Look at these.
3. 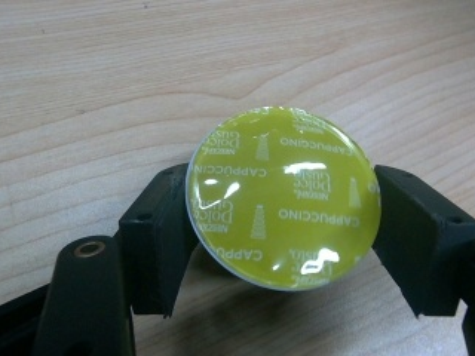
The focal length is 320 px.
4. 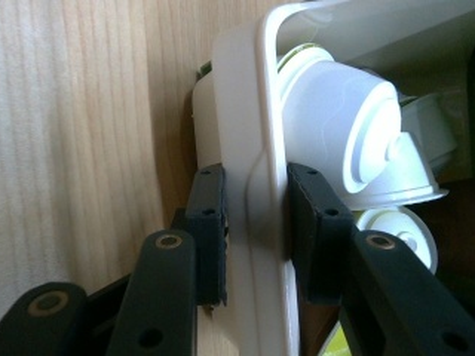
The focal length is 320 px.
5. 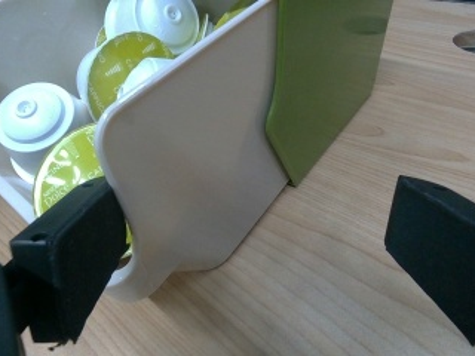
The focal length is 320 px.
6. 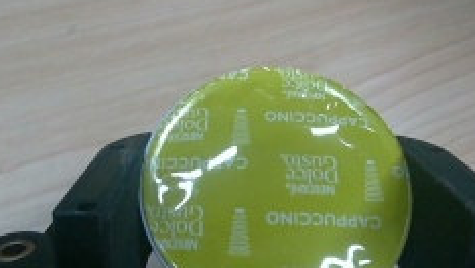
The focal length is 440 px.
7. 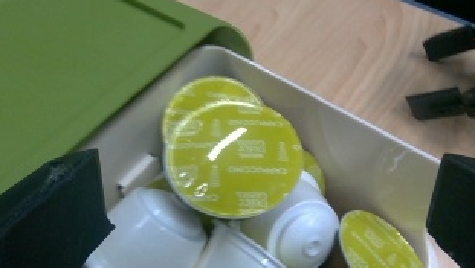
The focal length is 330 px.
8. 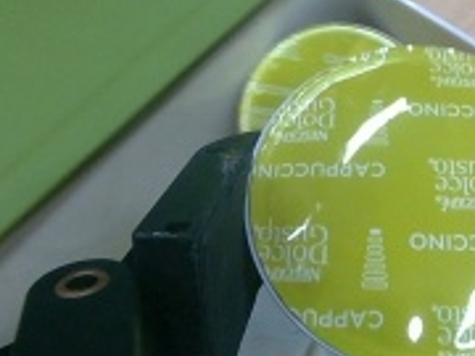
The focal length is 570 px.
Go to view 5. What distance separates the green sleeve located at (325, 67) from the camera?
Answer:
The green sleeve located at (325, 67) sits about 6.4 inches away.
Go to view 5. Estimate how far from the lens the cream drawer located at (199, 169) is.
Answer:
Approximately 4.2 inches.
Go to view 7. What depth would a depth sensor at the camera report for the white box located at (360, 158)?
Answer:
It's roughly 6.2 inches from the lens.
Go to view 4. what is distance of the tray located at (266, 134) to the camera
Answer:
3.6 inches, roughly.
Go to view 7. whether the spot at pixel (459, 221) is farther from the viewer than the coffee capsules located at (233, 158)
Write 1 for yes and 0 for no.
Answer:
0
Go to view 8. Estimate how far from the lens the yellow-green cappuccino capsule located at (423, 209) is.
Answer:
2.8 inches from the camera.
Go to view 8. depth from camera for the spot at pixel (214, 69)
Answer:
Close to 5.6 inches.
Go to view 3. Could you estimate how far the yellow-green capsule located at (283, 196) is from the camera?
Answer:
About 3.0 inches.
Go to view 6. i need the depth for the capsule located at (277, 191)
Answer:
Maybe 3.0 inches.
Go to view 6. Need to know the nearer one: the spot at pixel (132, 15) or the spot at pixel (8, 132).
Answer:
That's the spot at pixel (8, 132).
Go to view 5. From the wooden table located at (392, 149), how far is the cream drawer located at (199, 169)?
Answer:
Approximately 6.3 inches.
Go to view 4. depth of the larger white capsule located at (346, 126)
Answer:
Estimated at 3.9 inches.
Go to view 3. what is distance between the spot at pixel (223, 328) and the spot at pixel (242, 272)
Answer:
About 1.7 inches apart.
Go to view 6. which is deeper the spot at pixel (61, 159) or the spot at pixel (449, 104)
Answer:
Farther: the spot at pixel (449, 104)
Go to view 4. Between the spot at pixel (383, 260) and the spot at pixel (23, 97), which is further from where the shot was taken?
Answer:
It's the spot at pixel (23, 97).
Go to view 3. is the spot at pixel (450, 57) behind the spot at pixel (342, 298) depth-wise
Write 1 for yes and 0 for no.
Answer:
1
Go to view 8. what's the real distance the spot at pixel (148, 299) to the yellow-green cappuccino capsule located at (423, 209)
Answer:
approx 1.4 inches
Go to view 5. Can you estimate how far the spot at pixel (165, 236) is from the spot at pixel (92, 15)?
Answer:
Just about 6.3 inches.
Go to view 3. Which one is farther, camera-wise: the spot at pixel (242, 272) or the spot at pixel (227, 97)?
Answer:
The farther one is the spot at pixel (227, 97).
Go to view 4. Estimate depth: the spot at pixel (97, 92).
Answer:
About 4.4 inches.
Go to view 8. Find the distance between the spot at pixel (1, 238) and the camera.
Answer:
Looks like 4.8 inches.
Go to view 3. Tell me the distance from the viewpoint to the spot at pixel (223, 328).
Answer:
The depth is 4.1 inches.
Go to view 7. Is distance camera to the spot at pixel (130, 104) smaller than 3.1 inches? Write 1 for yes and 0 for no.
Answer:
0
